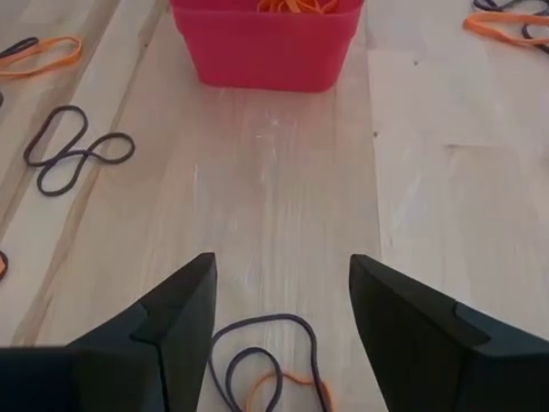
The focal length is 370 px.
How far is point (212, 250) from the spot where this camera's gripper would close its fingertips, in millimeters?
118

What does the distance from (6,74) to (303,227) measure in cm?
27.9

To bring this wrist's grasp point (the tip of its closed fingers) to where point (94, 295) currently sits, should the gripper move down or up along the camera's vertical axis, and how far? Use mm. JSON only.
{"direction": "down", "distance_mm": 32}

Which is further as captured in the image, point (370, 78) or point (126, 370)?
point (370, 78)

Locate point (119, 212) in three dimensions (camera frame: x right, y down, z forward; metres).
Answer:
(-0.100, 0.004, 0.232)

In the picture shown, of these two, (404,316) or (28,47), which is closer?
(404,316)

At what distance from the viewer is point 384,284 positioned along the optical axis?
0.088 m

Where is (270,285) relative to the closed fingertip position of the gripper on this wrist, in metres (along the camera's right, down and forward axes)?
(-0.006, 0.026, 0.099)

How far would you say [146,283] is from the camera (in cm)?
20.8

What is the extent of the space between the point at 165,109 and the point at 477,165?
223 millimetres

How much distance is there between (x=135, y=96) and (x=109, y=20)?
0.369 feet

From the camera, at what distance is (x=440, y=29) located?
1.070 ft

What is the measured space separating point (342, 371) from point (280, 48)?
0.202 meters

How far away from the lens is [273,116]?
0.275 m

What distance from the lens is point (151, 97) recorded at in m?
0.285

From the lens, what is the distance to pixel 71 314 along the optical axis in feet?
0.652

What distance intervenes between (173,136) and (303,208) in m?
0.109

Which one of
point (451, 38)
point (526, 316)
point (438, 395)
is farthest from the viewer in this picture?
point (451, 38)

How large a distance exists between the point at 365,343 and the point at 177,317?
0.170 ft

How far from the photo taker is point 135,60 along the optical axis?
1.013 feet

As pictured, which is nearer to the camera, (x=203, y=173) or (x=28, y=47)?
(x=203, y=173)

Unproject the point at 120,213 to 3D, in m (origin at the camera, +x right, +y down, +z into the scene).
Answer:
(-0.099, 0.005, 0.232)

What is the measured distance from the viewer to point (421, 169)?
0.818ft

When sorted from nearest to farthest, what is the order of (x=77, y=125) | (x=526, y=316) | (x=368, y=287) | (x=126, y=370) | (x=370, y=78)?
(x=126, y=370) → (x=368, y=287) → (x=526, y=316) → (x=77, y=125) → (x=370, y=78)

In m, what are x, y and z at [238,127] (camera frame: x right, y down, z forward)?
(-0.026, -0.057, 0.269)

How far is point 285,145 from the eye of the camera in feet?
0.853

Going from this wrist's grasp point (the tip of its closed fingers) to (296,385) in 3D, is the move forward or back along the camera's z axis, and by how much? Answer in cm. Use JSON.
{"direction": "forward", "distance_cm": 7.3}
